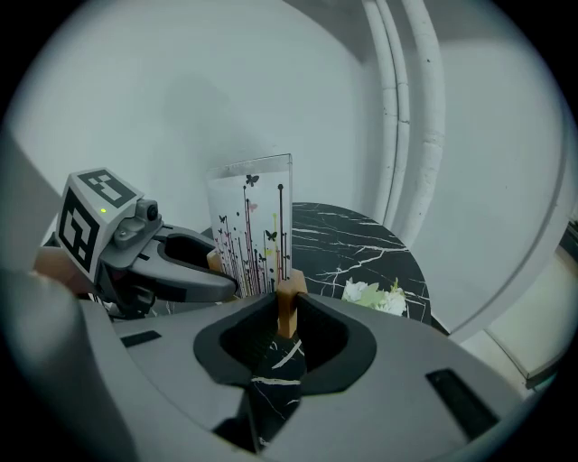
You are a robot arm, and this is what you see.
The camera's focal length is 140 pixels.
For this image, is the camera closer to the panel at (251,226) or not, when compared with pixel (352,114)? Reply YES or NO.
YES.
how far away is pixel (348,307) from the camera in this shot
Roughly 77 mm.
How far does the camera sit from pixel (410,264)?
Roughly 276 mm.
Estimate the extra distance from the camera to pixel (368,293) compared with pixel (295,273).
Roughly 79 mm.
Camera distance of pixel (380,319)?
Roughly 60 mm.
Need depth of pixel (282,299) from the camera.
Roughly 103 mm.
